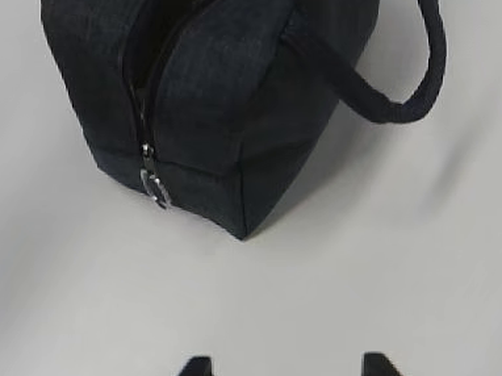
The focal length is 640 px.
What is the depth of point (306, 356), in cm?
43.8
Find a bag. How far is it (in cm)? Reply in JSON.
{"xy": [214, 78], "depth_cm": 31.1}
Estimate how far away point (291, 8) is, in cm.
30.4
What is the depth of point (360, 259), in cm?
45.9
